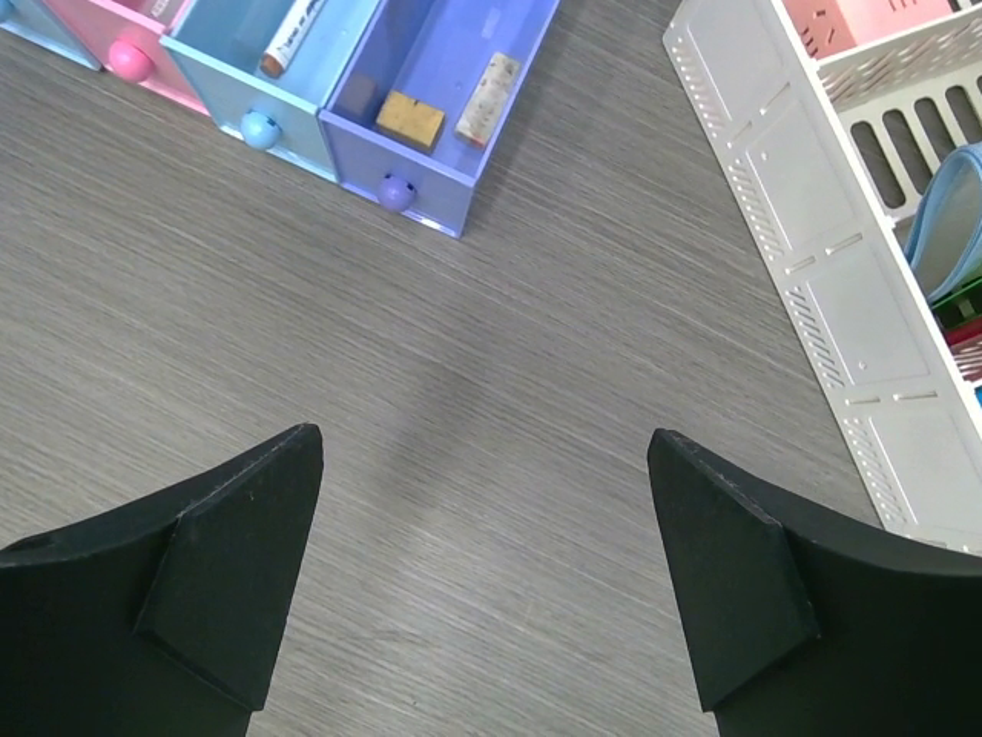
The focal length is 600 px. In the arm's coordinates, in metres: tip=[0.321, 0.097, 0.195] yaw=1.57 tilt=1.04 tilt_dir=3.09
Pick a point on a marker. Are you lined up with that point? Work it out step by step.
Marker: at (273, 65)
Spot straight below the gripper: (458, 456)
Error right in the picture ≈ -0.106 m
Error up in the picture ≈ 0.212 m
Picture right, in the arm's axes = (cos(yaw), sin(yaw)) = (cos(1.57), sin(1.57)) = (0.001, 1.000)
Picture up, in the arm's axes = (-sin(yaw), cos(yaw)) = (-1.000, 0.001)
Move = error right × picture right + error up × picture up = -0.106 × (0.001, 1.000) + 0.212 × (-1.000, 0.001) = (-0.212, -0.106) m
New position = tip + move = (0.321, 0.097) + (-0.212, -0.106) = (0.109, -0.009) m
Distance to move = √((-0.212)² + (-0.106)²) = 0.237 m
Lined up (within 0.02 m)? 0.237 ≥ 0.02, so no
